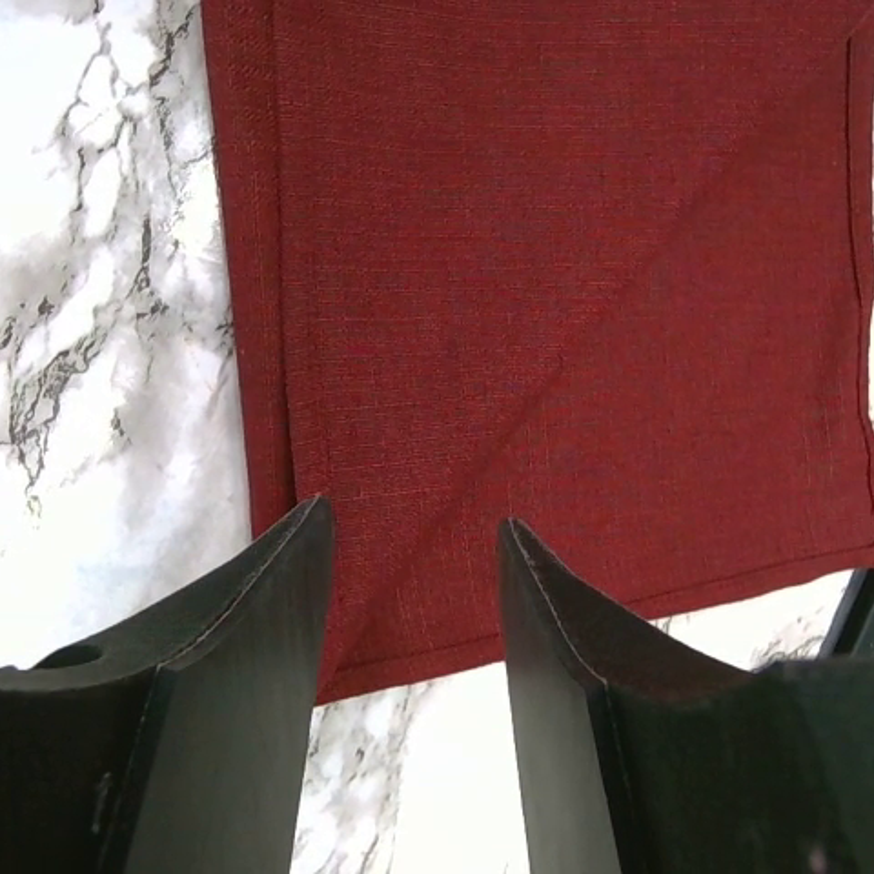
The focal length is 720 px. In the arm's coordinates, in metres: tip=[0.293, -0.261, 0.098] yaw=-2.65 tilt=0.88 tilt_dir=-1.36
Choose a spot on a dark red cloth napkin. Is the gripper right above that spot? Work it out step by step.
Dark red cloth napkin: at (552, 244)
Spot straight below the gripper: (343, 498)
Offset right in the image ≈ 0.072 m
Offset up in the image ≈ 0.081 m
Image right, in the arm's axes = (cos(yaw), sin(yaw)) = (cos(-2.65), sin(-2.65)) = (-0.882, -0.472)
Image up, in the arm's axes = (-sin(yaw), cos(yaw)) = (0.472, -0.882)
Move = offset right × image right + offset up × image up = 0.072 × (-0.882, -0.472) + 0.081 × (0.472, -0.882) = (-0.025, -0.105) m
New position = tip + move = (0.293, -0.261) + (-0.025, -0.105) = (0.268, -0.366) m
Length of the move = √((-0.025)² + (-0.105)²) = 0.108 m
Lined up (within 0.02 m)? 0.108 ≥ 0.02, so no
